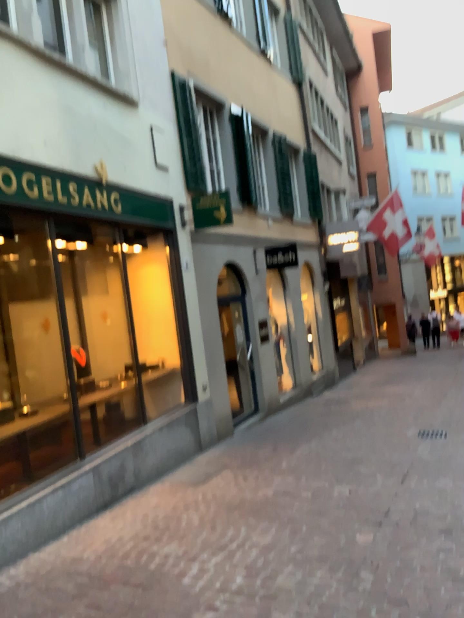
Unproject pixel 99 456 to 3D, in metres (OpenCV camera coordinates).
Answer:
(-1.21, 1.42, 4.75)

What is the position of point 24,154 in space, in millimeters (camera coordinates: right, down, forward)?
(-1683, -1204, 4207)

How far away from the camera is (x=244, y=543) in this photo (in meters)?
3.63

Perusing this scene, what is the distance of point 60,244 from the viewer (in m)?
4.70

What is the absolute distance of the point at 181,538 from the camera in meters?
3.83

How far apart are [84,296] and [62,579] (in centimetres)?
247

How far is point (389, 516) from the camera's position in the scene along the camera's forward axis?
3.88 meters

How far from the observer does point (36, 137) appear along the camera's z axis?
4281mm

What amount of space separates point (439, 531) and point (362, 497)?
0.84m

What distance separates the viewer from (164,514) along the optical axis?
4371 millimetres

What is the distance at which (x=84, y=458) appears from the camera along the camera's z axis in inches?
187

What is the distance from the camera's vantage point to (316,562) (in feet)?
10.6

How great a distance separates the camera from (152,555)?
3588 mm

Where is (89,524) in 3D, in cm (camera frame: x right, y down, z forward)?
(-119, 186, 434)
